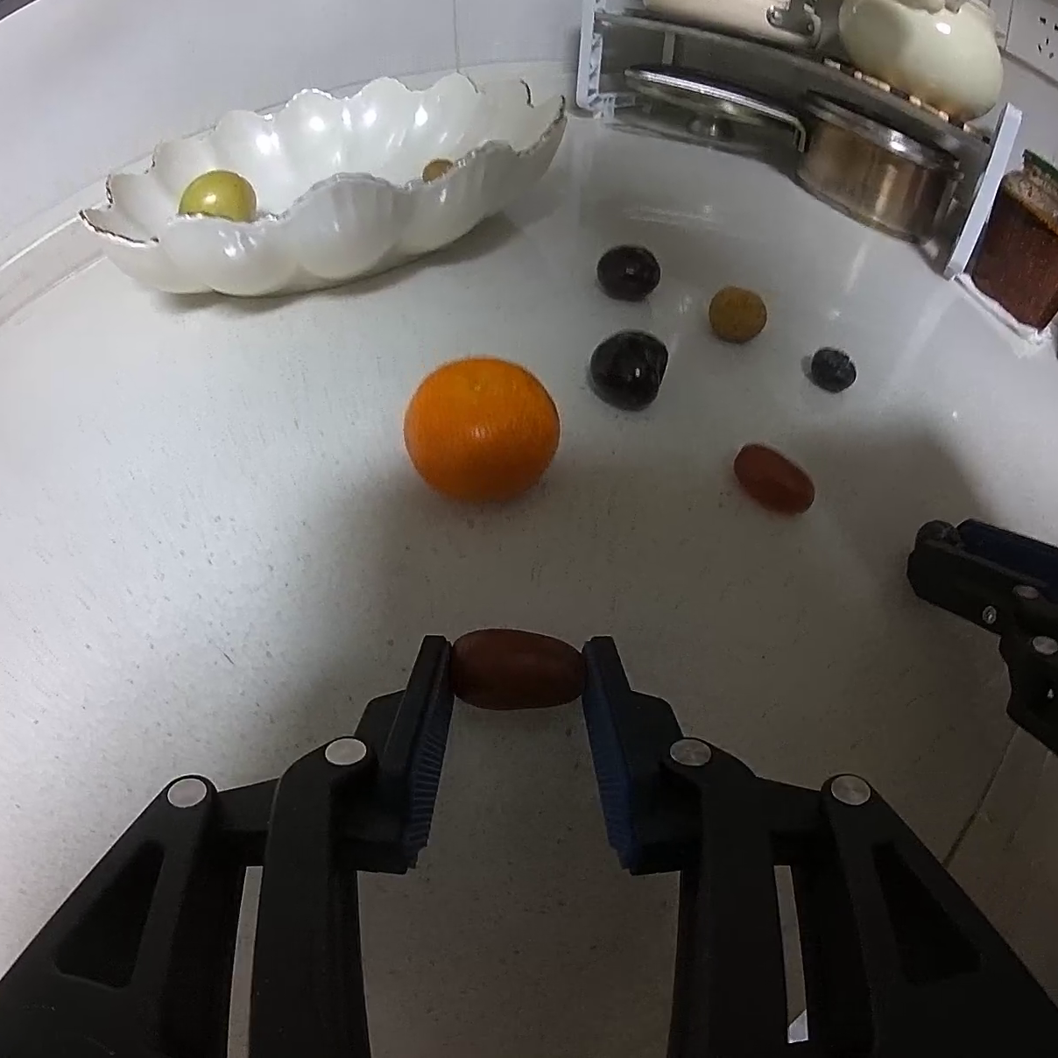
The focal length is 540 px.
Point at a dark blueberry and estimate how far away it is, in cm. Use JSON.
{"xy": [627, 363], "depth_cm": 17.6}
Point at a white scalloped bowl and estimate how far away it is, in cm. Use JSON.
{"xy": [345, 201], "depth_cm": 16.9}
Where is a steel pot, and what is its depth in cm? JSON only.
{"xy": [861, 166], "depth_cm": 30.4}
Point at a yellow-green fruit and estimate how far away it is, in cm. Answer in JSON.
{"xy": [223, 193], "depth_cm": 23.2}
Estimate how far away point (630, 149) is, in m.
0.39
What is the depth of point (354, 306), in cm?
22.9
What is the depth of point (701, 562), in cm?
15.5
